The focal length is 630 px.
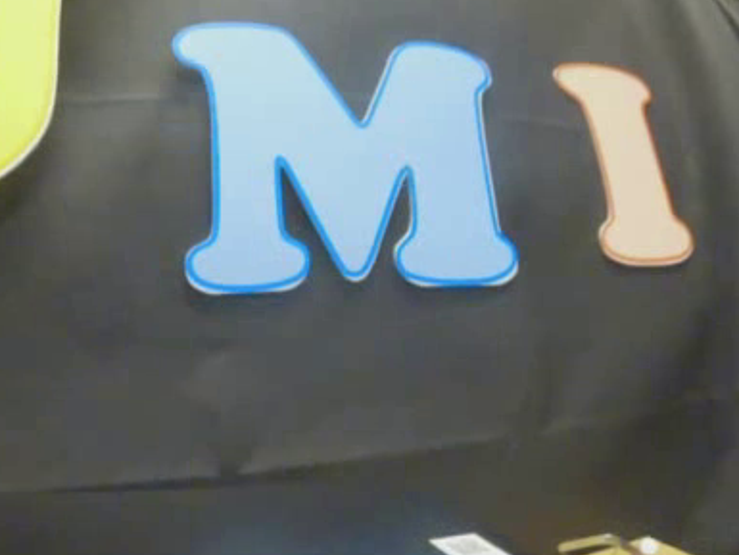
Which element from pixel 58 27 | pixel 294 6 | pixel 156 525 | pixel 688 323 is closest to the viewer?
pixel 156 525

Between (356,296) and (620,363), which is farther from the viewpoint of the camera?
(620,363)

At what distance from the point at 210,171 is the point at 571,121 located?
49.8cm

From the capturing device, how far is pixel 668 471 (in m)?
0.745

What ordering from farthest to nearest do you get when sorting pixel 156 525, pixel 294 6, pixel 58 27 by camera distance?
pixel 294 6 → pixel 58 27 → pixel 156 525

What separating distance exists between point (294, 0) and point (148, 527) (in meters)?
0.647

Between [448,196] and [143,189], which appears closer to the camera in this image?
[143,189]

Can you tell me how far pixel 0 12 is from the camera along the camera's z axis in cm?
51.5

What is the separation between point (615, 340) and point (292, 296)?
0.421m

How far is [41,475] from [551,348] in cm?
56.1

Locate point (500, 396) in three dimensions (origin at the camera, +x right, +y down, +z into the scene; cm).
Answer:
(14.6, 13.8, 64.9)

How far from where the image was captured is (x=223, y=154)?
581 mm

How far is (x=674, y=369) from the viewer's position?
0.773 m

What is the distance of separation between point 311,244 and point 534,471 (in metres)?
0.374

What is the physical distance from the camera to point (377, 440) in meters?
0.586

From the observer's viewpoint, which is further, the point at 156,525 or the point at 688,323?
the point at 688,323

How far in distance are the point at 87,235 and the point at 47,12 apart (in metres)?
0.293

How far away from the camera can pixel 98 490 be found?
1.564 feet

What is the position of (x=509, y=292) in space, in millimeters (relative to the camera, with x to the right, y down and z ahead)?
(158, 15, 678)

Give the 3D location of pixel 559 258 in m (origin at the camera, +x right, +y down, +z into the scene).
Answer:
(0.231, -0.032, 0.719)

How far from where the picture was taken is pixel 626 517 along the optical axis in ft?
2.307

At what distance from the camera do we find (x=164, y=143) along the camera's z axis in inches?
22.22

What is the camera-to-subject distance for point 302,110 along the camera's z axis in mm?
626
